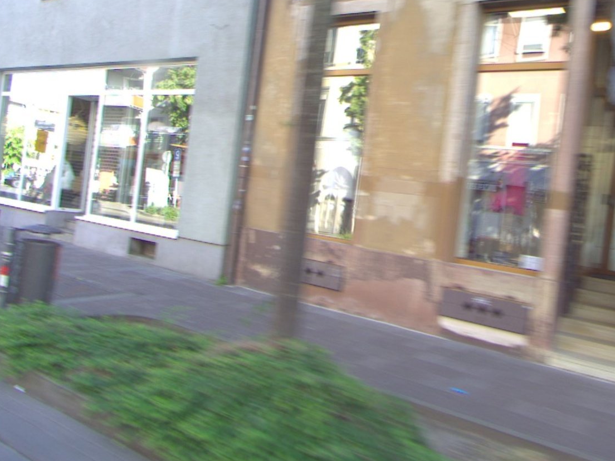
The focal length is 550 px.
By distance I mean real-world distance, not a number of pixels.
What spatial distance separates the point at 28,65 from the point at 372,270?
364 inches

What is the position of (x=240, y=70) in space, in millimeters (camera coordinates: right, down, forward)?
(-955, -2271, 8319)

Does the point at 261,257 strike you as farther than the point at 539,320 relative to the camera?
Yes

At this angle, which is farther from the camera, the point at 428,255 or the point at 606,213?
the point at 606,213

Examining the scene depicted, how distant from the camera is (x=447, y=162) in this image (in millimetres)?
6266

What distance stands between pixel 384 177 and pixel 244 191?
236cm

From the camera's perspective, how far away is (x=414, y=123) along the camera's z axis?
660cm

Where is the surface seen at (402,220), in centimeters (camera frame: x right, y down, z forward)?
(116, -12, 663)

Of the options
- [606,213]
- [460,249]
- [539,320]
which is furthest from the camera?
[606,213]

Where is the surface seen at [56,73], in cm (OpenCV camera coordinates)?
(-509, -311, 1221)

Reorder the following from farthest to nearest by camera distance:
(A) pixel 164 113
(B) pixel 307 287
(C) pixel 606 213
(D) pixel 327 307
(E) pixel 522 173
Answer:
(A) pixel 164 113, (C) pixel 606 213, (D) pixel 327 307, (E) pixel 522 173, (B) pixel 307 287

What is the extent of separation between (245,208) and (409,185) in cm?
276

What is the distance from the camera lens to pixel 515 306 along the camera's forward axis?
18.4 feet

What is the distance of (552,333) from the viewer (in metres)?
5.39

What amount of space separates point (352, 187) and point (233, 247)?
1958 mm

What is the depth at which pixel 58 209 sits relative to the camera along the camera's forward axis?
11.8 metres

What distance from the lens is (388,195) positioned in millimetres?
6780

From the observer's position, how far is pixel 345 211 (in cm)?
959

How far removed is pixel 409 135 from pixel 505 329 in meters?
2.50

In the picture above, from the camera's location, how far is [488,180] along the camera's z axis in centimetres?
1402

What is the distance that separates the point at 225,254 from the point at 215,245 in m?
0.21

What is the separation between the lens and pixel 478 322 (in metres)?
5.86

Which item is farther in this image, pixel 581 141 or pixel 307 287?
pixel 581 141
